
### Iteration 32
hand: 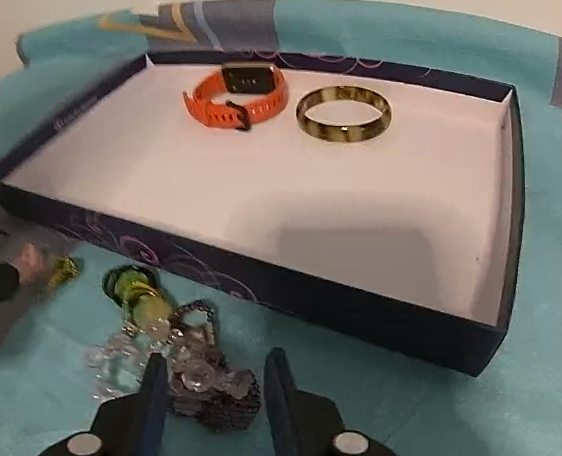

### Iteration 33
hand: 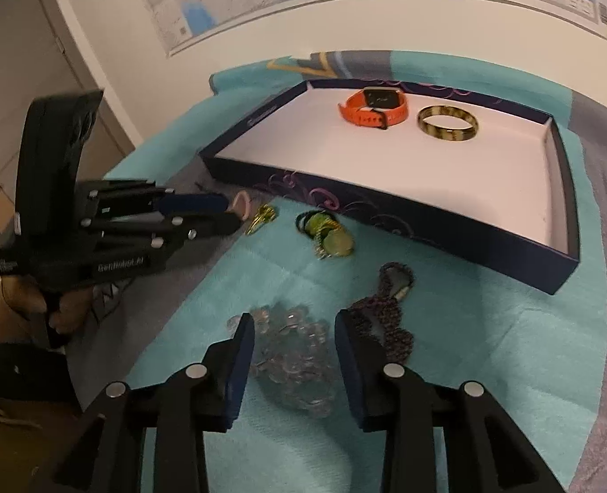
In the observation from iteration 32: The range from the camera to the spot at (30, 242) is 223 millimeters.
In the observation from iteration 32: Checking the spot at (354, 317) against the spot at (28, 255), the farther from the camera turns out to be the spot at (28, 255).
